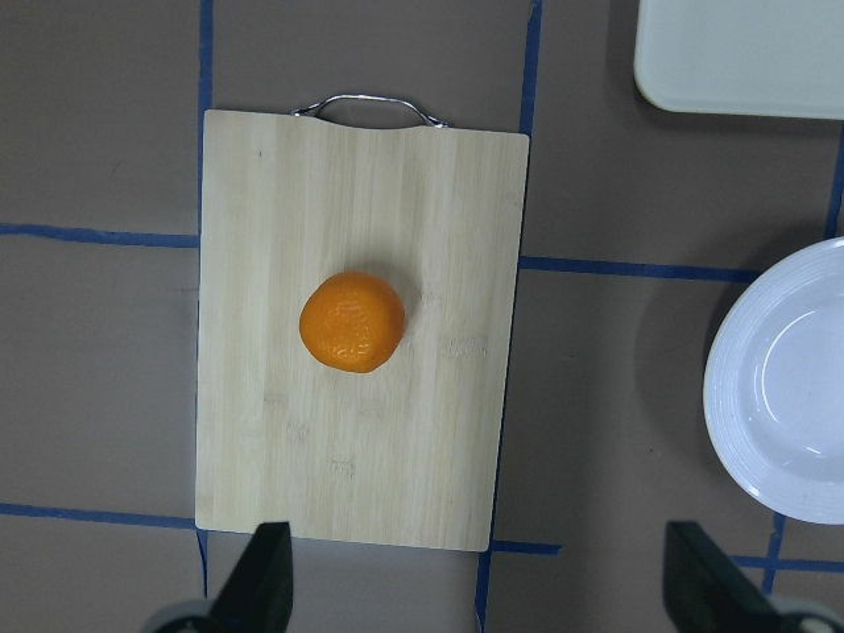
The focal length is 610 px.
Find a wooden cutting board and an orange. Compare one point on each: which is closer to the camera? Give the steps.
Wooden cutting board: pixel (383, 455), depth ≈ 48.8 cm
Orange: pixel (352, 317), depth ≈ 40.3 cm
Compare the depths: 40.3 < 48.8
Answer: orange
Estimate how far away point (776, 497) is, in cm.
47.0
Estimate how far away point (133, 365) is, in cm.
49.4
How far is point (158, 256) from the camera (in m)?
0.480
